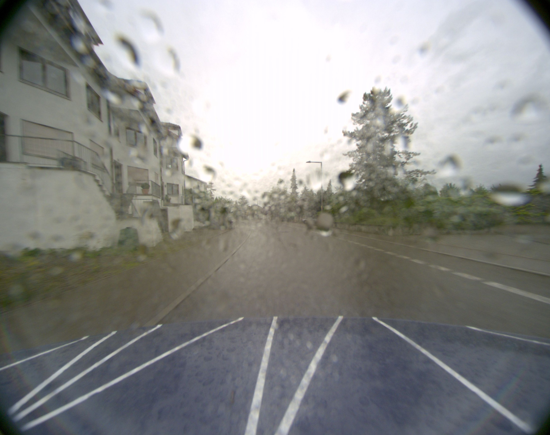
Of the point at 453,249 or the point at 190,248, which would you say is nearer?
the point at 453,249

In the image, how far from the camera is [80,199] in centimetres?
690

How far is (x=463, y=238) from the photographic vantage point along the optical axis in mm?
10816

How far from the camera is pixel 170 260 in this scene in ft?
24.2

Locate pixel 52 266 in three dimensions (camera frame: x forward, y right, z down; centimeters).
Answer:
(569, -660, 137)

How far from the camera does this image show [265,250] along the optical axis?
9733 mm

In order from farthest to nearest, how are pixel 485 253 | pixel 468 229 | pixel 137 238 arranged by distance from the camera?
1. pixel 468 229
2. pixel 137 238
3. pixel 485 253

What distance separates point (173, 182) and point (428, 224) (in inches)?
879

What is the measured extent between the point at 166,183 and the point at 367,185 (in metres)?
20.6

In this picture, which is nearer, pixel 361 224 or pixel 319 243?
pixel 319 243

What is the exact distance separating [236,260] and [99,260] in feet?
15.6

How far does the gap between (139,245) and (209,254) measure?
4.17m

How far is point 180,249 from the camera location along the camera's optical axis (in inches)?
401

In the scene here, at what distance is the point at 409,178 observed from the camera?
58.9 feet

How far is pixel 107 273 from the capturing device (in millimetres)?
5559

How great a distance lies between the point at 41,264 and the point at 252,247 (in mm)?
7655

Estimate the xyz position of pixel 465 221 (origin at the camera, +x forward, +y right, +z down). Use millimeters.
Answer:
(12166, 11954, 112)

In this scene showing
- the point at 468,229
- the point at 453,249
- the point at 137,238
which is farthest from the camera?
the point at 468,229

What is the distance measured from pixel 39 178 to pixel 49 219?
1331 mm

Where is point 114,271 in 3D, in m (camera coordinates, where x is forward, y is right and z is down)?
(5.74, -4.81, 1.53)

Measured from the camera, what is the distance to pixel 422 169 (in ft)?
55.2

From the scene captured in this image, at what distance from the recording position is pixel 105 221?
861 cm

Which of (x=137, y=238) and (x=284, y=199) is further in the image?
(x=284, y=199)
